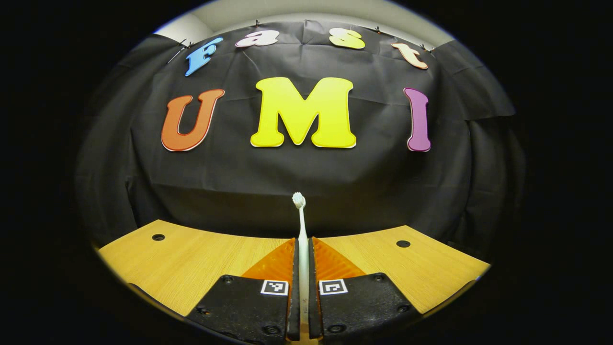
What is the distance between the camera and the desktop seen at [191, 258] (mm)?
around 250 millimetres
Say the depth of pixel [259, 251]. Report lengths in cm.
around 35.8 centimetres
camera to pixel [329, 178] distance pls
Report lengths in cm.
around 44.8 centimetres
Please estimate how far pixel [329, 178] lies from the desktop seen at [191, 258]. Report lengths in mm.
around 471 millimetres
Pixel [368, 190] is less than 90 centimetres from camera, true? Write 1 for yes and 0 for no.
1
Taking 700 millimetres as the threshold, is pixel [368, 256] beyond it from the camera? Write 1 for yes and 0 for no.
0
